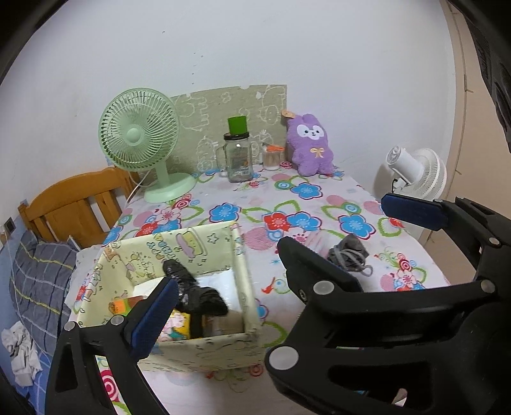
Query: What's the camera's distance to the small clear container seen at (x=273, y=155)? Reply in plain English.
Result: In this image, the depth of the small clear container seen at (x=273, y=155) is roughly 23.0 in.
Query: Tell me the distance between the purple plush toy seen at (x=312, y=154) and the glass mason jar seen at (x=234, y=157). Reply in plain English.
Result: Going straight from the purple plush toy seen at (x=312, y=154) to the glass mason jar seen at (x=234, y=157) covers 8.9 in.
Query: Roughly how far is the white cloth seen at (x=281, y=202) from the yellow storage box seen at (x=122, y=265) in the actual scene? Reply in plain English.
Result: The white cloth seen at (x=281, y=202) and the yellow storage box seen at (x=122, y=265) are 14.0 in apart.
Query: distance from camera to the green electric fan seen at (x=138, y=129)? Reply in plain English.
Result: Judging by eye, the green electric fan seen at (x=138, y=129) is 13.4 in from the camera.
